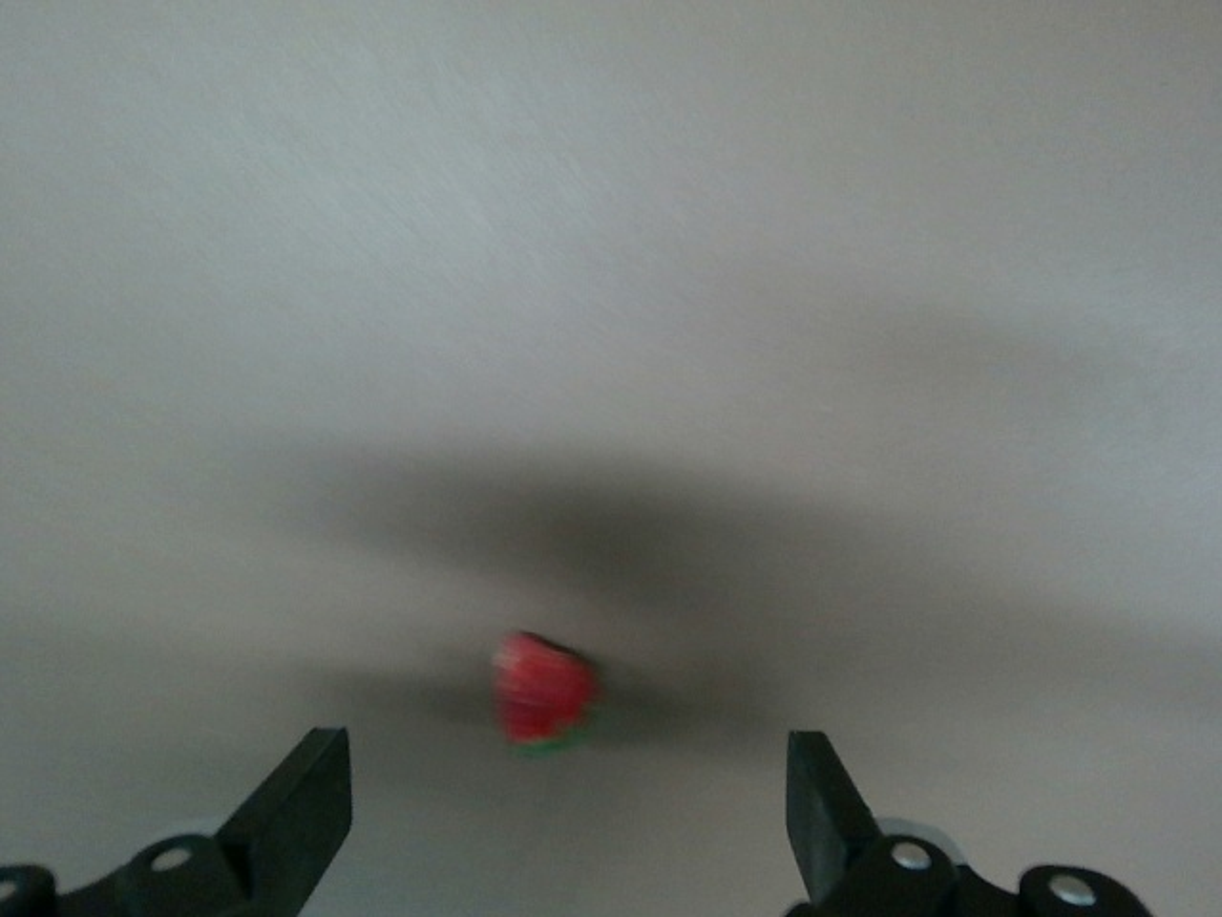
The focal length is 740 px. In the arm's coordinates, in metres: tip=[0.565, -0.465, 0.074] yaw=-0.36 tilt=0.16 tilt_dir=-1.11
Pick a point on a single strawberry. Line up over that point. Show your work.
Single strawberry: at (545, 690)
Spot straight below the gripper: (555, 611)
Offset right in the image ~ -0.005 m
Offset up in the image ~ -0.022 m
Image right, in the arm's axes = (cos(yaw), sin(yaw)) = (cos(-0.36), sin(-0.36)) = (0.936, -0.352)
Image up, in the arm's axes = (-sin(yaw), cos(yaw)) = (0.352, 0.936)
Move = offset right * image right + offset up * image up = -0.005 * (0.936, -0.352) + (-0.022) * (0.352, 0.936) = (-0.012, -0.019) m
New position = tip + move = (0.565, -0.465) + (-0.012, -0.019) = (0.553, -0.484) m
Distance to move = sqrt((-0.012)**2 + (-0.019)**2) = 0.022 m
Already lined up (within 0.02 m)? 0.022 >= 0.02, so no
